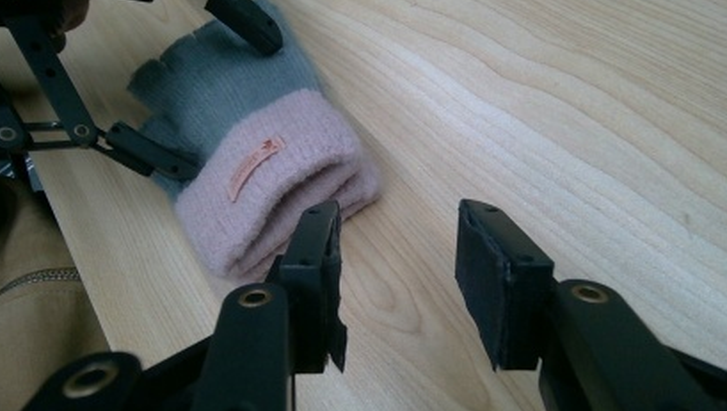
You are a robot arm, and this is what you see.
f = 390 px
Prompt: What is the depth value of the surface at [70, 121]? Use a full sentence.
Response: Seen from the camera, the surface at [70, 121] lies at a depth of 153 mm.

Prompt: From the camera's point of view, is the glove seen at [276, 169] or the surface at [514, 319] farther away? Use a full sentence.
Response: Out of the surface at [514, 319] and the glove seen at [276, 169], the one further from the camera is the glove seen at [276, 169].

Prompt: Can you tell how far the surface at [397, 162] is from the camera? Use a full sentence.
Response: The photo places the surface at [397, 162] at a depth of 181 mm.

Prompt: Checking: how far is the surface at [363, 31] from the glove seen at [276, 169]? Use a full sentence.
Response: The surface at [363, 31] and the glove seen at [276, 169] sit about 111 mm from each other.

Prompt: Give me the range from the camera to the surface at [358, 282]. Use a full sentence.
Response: The distance from the camera to the surface at [358, 282] is 166 mm.

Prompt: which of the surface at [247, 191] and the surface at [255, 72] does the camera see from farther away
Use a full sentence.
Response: Between the surface at [247, 191] and the surface at [255, 72], the object deeper in the scene is the surface at [255, 72].

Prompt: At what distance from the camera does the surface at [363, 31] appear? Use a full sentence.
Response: Measured from the camera, the surface at [363, 31] is 216 mm away.

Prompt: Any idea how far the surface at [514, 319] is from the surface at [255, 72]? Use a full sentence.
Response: Measured in 3D, the distance from the surface at [514, 319] to the surface at [255, 72] is 182 mm.

